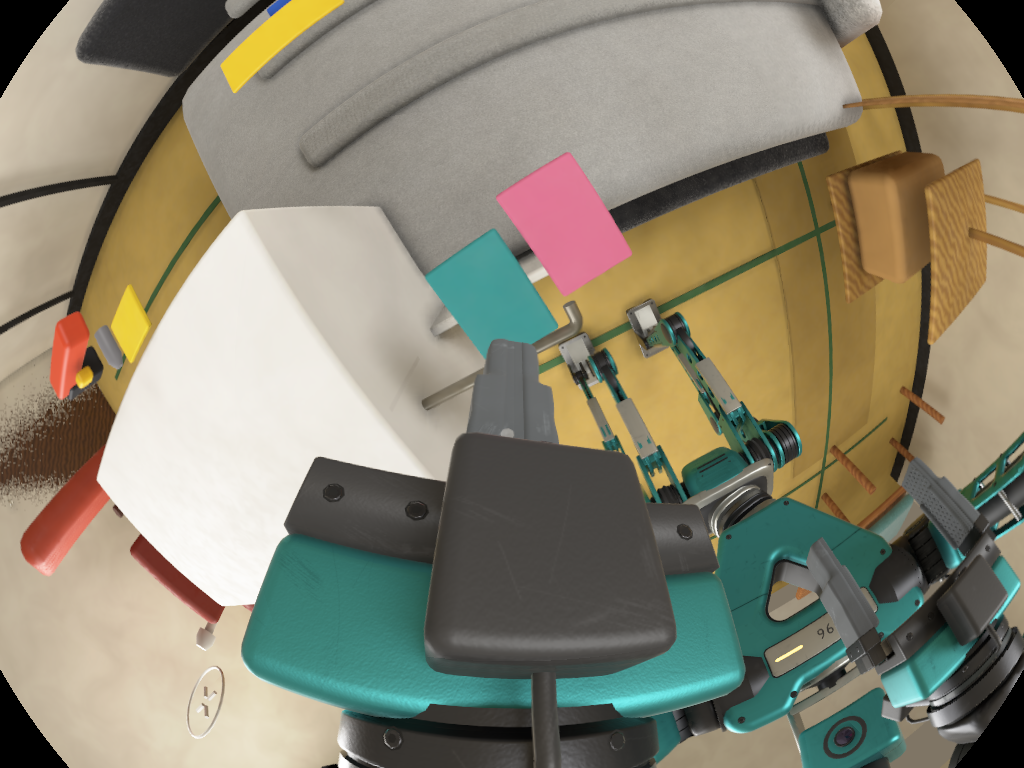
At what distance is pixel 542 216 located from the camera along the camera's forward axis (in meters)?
0.252

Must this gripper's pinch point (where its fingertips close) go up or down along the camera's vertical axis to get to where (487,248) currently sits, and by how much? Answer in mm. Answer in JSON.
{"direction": "up", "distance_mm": 99}

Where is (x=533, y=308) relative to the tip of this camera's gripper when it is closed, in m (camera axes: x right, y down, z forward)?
(0.019, -0.055, 0.128)

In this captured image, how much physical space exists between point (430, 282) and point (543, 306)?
0.311 feet

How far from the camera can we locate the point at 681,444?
1.500 m

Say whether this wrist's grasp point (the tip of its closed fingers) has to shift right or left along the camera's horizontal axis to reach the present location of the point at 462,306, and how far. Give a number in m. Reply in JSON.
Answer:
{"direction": "left", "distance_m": 0.039}

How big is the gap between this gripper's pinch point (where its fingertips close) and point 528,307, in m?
0.140

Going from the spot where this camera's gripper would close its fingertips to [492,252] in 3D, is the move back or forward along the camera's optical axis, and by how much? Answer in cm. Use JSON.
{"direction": "forward", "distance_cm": 10.6}

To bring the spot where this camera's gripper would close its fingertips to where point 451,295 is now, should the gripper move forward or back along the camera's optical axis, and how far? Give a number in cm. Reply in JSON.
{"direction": "forward", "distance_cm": 12.1}

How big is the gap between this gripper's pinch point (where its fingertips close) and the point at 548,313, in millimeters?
144

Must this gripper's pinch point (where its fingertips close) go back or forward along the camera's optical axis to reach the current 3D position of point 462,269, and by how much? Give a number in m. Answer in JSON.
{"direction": "forward", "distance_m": 0.112}

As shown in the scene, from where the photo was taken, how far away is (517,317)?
289 mm

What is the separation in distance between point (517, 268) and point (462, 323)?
6.5cm

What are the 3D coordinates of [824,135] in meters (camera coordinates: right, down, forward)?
(1.111, -0.884, 0.670)

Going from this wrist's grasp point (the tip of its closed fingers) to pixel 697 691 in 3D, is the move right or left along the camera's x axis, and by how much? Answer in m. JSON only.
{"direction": "right", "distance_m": 0.035}

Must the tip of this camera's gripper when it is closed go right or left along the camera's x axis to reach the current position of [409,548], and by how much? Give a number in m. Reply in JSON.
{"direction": "left", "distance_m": 0.017}

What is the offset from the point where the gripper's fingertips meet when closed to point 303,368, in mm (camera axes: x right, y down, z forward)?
(-209, -8, 156)

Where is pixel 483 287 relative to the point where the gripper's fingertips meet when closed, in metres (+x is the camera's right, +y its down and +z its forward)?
(-0.021, -0.070, 0.119)

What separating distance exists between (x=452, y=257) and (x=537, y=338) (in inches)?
3.86

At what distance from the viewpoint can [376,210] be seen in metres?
0.593
